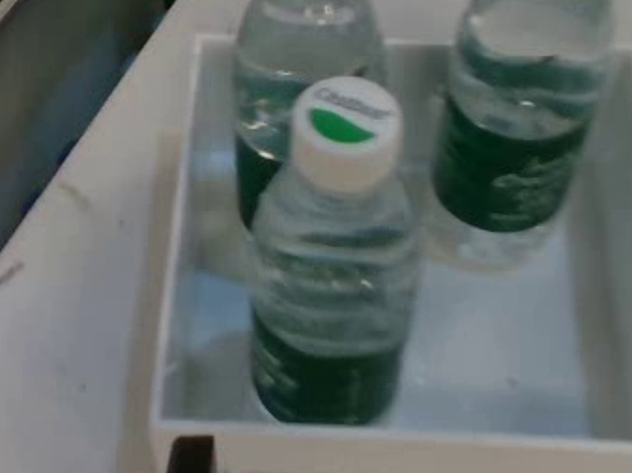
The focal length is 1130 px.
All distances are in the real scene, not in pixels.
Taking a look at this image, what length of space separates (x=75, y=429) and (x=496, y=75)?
22.9 centimetres

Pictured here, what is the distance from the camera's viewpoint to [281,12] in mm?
406

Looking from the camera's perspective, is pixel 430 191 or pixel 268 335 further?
pixel 430 191

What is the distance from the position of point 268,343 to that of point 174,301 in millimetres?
56

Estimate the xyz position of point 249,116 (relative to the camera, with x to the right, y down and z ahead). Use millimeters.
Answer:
(-26, -47, 442)

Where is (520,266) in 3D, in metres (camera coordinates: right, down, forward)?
(0.095, 0.014, 0.533)

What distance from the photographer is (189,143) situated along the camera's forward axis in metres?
0.478

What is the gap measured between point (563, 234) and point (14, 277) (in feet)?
0.858

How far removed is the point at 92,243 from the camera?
543 millimetres

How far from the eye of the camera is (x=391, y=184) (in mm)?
353

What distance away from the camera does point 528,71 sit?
1.418ft

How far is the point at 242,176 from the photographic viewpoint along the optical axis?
478mm

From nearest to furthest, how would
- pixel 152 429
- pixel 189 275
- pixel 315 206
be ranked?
pixel 315 206
pixel 152 429
pixel 189 275

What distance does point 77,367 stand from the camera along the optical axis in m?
0.501

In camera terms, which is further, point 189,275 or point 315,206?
point 189,275

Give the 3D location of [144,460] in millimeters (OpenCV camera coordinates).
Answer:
(-72, 95, 474)

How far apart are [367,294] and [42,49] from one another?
61.7 cm

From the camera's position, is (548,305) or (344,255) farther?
(548,305)

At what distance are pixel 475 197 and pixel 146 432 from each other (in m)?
0.174

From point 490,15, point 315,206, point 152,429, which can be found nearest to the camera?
point 315,206

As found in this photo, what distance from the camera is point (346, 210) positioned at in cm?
35.0

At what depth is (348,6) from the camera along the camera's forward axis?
16.01 inches

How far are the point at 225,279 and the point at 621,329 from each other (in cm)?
17.8
